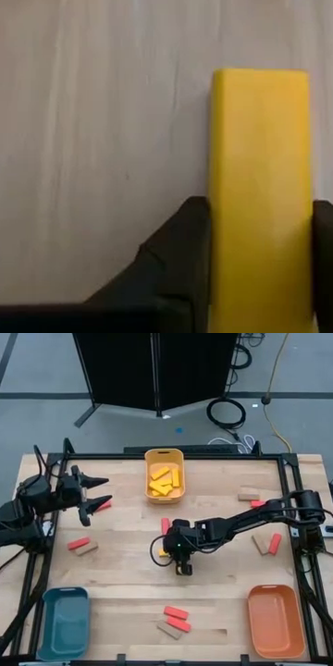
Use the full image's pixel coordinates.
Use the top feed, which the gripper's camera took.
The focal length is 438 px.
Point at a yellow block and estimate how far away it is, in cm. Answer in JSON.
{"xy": [259, 165], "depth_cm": 9.3}
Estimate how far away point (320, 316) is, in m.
0.088
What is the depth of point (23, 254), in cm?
10.3
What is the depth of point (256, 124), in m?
0.095
